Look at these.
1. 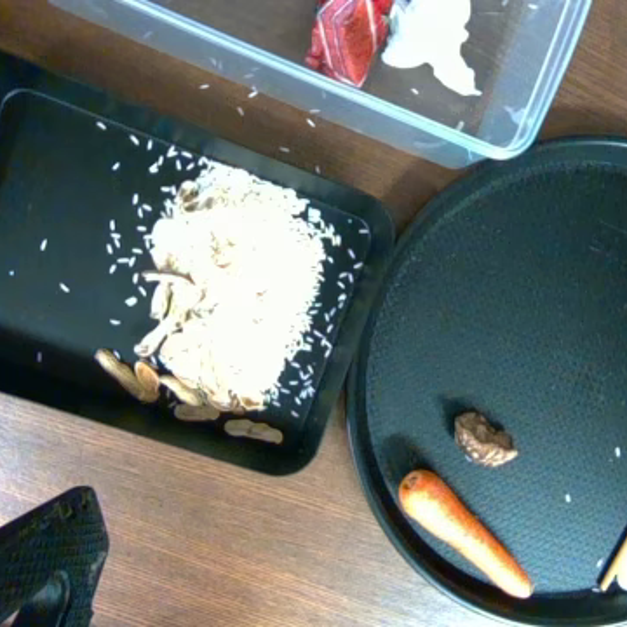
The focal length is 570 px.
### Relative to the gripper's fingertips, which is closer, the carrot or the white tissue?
the carrot

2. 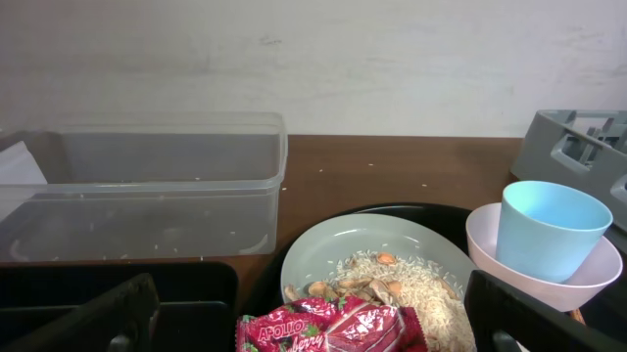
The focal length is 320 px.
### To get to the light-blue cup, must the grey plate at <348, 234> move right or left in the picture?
right

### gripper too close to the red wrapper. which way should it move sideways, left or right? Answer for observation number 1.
right

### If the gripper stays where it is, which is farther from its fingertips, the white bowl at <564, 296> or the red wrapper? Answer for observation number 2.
the white bowl

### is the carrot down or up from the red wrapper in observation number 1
down

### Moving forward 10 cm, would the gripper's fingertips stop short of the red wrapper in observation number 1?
yes

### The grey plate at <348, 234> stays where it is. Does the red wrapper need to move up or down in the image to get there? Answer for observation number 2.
up

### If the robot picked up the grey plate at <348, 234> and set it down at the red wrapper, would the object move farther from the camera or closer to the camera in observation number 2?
closer

